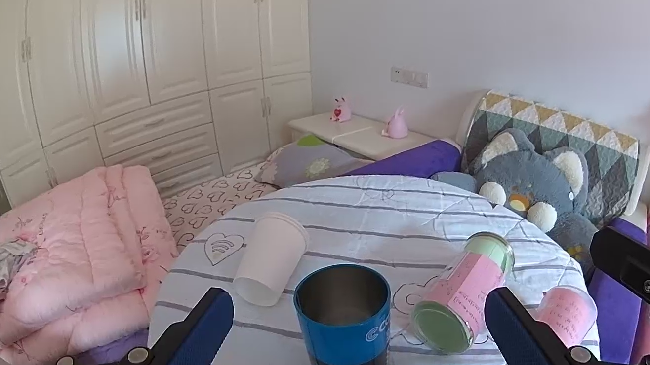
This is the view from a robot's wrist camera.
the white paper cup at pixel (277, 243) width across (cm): 6.0
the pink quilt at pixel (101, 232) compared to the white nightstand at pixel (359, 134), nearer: pink quilt
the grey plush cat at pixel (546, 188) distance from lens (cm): 79.7
